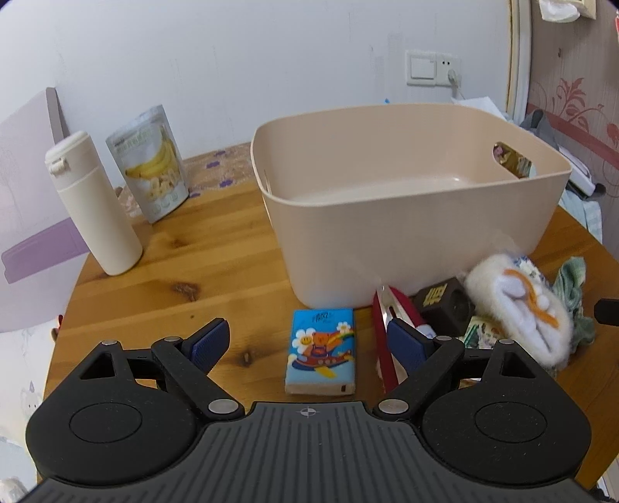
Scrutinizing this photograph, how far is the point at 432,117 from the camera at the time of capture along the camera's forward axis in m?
0.321

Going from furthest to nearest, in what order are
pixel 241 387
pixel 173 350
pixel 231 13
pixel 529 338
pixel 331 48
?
pixel 331 48 → pixel 231 13 → pixel 241 387 → pixel 529 338 → pixel 173 350

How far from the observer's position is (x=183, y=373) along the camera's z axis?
0.073 meters

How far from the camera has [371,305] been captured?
0.245 m

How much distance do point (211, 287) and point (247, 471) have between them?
0.256 m

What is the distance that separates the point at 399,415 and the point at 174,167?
44.7 centimetres

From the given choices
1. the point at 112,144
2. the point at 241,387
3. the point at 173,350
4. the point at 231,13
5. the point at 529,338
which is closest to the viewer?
the point at 173,350

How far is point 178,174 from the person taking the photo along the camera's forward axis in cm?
40.8

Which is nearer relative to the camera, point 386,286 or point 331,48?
point 386,286

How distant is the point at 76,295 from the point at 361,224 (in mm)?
373

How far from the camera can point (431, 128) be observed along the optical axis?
331 mm

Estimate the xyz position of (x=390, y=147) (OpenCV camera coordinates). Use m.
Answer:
(0.106, -0.136, 0.342)

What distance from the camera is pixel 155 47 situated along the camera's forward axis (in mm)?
398

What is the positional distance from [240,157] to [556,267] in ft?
1.787

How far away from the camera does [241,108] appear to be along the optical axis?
53.9cm

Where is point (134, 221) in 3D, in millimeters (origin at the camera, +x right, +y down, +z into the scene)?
(-281, -53, 406)

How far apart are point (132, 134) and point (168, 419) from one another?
401mm

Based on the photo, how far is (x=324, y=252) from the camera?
7.09 inches

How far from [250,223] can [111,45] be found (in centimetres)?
49.2

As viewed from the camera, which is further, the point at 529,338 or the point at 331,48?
the point at 331,48

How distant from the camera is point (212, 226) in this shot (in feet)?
1.192

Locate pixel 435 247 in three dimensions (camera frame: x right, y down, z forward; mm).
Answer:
(88, -5, 188)

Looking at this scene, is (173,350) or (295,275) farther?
(295,275)
